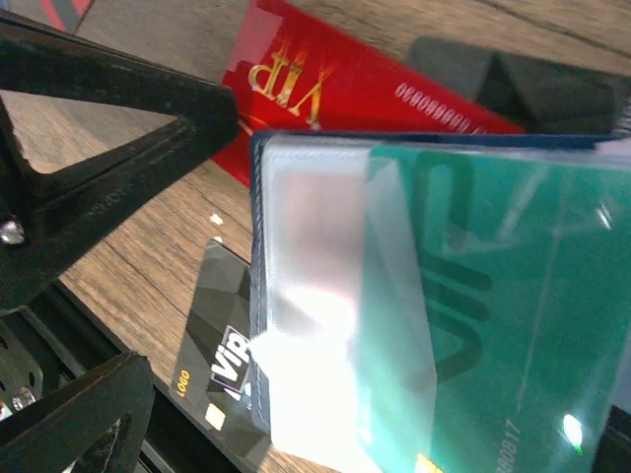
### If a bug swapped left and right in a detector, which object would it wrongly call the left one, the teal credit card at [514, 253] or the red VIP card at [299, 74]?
the teal credit card

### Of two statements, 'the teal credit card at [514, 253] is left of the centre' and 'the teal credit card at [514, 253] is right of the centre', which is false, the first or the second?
the first

